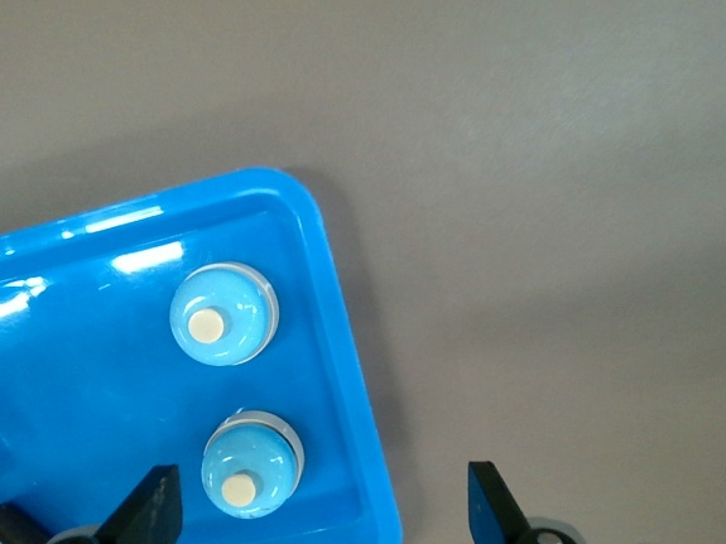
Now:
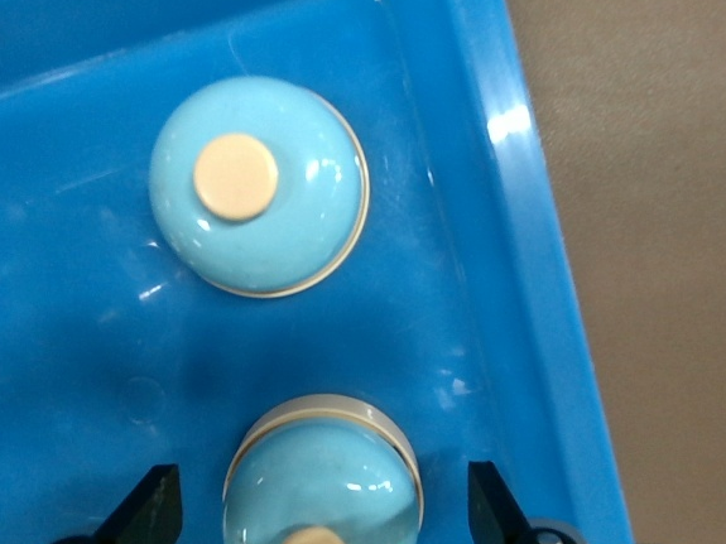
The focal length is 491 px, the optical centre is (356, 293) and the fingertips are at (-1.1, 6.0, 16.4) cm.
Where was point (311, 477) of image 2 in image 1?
[240, 451]
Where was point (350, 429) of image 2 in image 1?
[261, 430]
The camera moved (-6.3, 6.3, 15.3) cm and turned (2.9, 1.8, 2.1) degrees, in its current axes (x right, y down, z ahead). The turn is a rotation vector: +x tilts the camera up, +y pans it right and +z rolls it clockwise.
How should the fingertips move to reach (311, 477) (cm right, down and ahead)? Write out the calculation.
Match in image 1: (240, 451)
Lens distortion: small
Corrected for the turn = (240, 451) rotated by (-2.9, -1.8, -2.1) degrees = (228, 485)
Shift in x = 228 - 311 = -83 px
Pixels from centre = 228 - 356 = -128 px
Depth = (focal length * move right - pixels from centre * move ahead) / shift = (491 * (-6.3) - (-128) * 15.3) / (-83) = (-3093.3 - (-1958.4)) / (-83) = -1134.9 / (-83) = 13.7 cm
Right of the camera = (x - centre x) * depth / focal length = (311 - 356) * 13.7 / 491 = -1.3 cm
Down from the camera = (y - centre y) * depth / focal length = (477 - 293) * 13.7 / 491 = 5.1 cm
From the fingertips = (right, down, depth) - fingertips = (-1.3, 5.1, 13.7) - (-1.1, 6.0, 16.4) = (-0.2, -0.9, -2.7) cm
Between the fingers? maybe
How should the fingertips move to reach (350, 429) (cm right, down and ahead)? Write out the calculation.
Match in image 1: (261, 430)
Lens distortion: small
Corrected for the turn = (261, 430) rotated by (-2.9, -1.8, -2.1) degrees = (249, 462)
Shift in x = 249 - 350 = -101 px
Pixels from centre = 249 - 356 = -107 px
Depth = (focal length * move right - pixels from centre * move ahead) / shift = (491 * (-6.3) - (-107) * 15.3) / (-101) = (-3093.3 - (-1637.1)) / (-101) = -1456.2 / (-101) = 14.4 cm
Right of the camera = (x - centre x) * depth / focal length = (350 - 356) * 14.4 / 491 = -0.2 cm
Down from the camera = (y - centre y) * depth / focal length = (429 - 293) * 14.4 / 491 = 4.0 cm
From the fingertips = (right, down, depth) - fingertips = (-0.2, 4.0, 14.4) - (-1.1, 6.0, 16.4) = (0.9, -2.0, -2.0) cm
Between the fingers? no
